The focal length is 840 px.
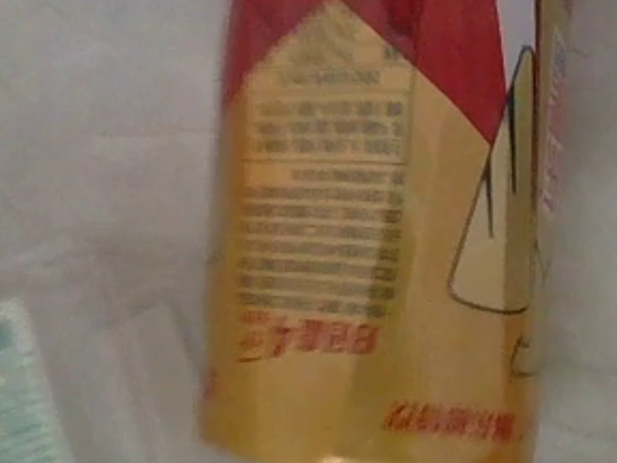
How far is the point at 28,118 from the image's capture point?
0.843 feet

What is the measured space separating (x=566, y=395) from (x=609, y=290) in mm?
24

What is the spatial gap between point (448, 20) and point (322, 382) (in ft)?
0.209

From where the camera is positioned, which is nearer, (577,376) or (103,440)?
(577,376)

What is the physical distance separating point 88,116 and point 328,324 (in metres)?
0.136

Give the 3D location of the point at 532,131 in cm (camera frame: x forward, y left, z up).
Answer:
(14.9, -3.9, 1.8)

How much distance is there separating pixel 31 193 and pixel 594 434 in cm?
17.0

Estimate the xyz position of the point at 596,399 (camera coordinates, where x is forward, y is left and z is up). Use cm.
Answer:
(18.3, -6.1, -3.5)

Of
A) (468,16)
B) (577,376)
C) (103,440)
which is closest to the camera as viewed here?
(468,16)

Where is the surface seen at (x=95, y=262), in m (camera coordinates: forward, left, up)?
(0.241, 0.061, -0.009)

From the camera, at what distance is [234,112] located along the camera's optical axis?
155 mm

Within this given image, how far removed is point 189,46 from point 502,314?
5.05 inches

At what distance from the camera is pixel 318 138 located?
143mm

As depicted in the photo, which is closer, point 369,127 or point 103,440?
point 369,127

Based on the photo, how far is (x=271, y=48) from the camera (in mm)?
149

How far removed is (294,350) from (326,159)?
0.032 metres

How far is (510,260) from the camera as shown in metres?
0.149

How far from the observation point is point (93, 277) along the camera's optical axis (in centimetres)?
24.1

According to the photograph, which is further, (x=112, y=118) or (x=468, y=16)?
(x=112, y=118)

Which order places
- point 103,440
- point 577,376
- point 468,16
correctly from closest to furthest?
point 468,16 < point 577,376 < point 103,440

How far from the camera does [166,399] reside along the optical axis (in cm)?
22.7

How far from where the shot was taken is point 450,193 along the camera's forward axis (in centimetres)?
14.1

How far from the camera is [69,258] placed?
0.245 metres
